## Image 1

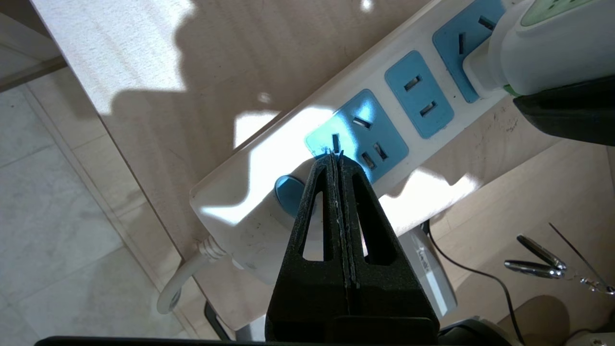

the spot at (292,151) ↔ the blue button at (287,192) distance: 0.7 in
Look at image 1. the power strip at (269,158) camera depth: 5.3 in
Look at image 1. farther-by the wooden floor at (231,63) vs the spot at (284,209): 1.0 in
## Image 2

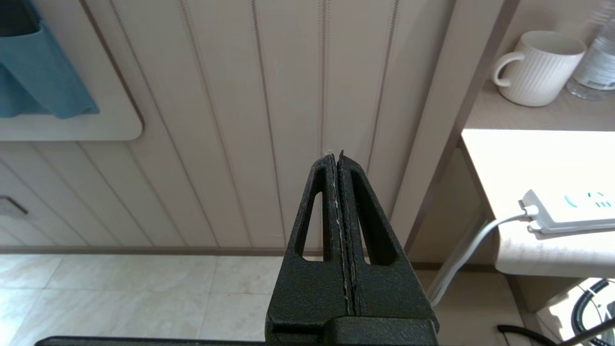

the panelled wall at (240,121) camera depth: 28.0 in
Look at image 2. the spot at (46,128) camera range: 29.6 in
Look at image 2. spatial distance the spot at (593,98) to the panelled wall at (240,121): 27.3 in
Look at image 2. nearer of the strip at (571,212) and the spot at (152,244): the strip at (571,212)
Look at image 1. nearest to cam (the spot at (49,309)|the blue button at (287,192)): the blue button at (287,192)
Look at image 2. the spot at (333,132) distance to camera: 28.3 in
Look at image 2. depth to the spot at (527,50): 20.4 in
